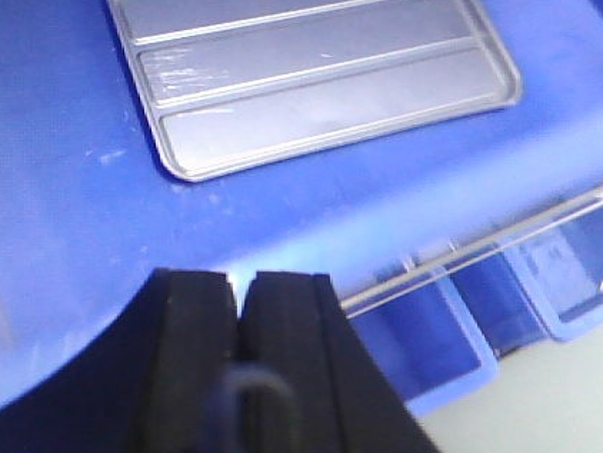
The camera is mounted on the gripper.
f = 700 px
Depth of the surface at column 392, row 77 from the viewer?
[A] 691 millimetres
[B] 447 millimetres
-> B
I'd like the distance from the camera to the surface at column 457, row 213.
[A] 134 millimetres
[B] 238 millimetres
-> B
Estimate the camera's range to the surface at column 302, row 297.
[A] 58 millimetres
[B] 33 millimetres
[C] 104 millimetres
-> C
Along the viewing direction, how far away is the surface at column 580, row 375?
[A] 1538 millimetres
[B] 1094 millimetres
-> B
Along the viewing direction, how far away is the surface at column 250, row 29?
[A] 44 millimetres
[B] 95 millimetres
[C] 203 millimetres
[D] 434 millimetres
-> D
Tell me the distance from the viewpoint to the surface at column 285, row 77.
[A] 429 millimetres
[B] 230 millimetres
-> A
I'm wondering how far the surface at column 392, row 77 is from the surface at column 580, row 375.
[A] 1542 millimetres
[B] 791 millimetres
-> B
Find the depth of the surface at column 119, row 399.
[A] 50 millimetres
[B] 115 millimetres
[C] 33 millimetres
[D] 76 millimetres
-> D
